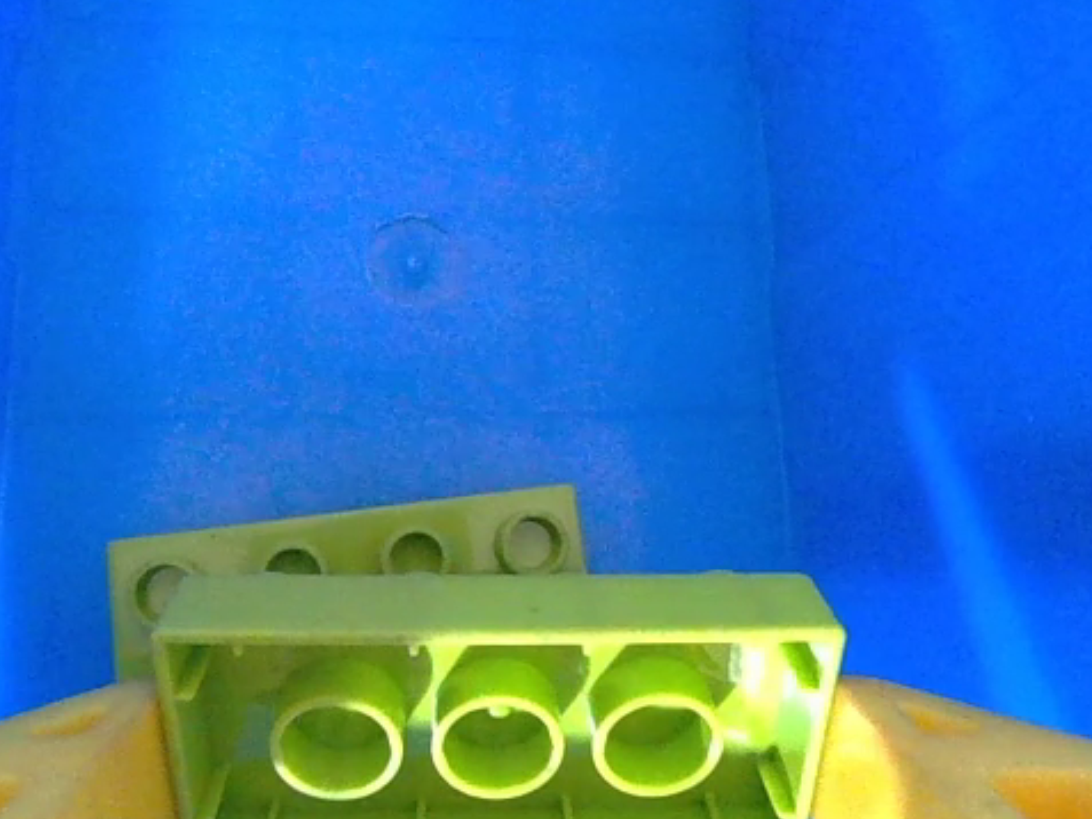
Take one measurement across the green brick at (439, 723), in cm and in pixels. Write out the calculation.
True span ~ 6.3 cm
Endpoints: (164, 727), (826, 718)
Span in the image = sqrt((826 - 164)**2 + (727 - 718)**2) = 662 px
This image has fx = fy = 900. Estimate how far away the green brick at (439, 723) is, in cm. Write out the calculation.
Depth = focal length * true span / span in the image = 900 * 6.3 / 662 = 8.6 cm
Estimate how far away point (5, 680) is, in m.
0.130
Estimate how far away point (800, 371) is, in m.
0.151
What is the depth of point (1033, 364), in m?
0.103
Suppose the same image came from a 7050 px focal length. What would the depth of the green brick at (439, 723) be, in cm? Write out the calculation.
Depth = focal length * true span / span in the image = 7050 * 6.3 / 662 = 67.1 cm
